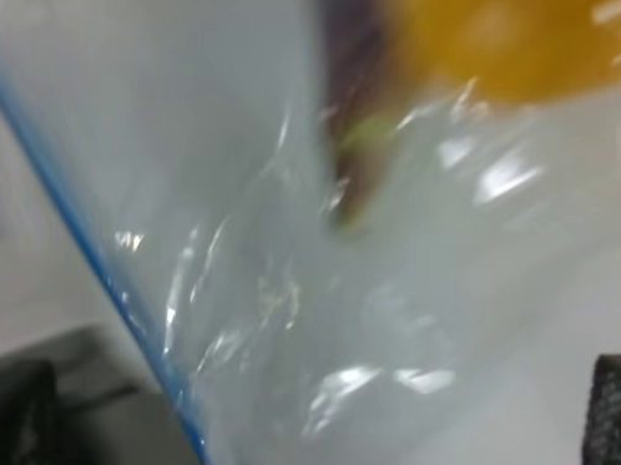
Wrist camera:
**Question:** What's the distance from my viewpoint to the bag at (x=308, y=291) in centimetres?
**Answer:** About 35.7 cm.

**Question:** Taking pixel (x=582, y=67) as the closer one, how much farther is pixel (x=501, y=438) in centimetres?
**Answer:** It's 6.7 cm deeper.

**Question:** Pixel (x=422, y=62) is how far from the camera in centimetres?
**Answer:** Approximately 28.0 cm.

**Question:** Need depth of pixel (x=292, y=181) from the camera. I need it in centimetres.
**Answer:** The depth is 35.2 cm.

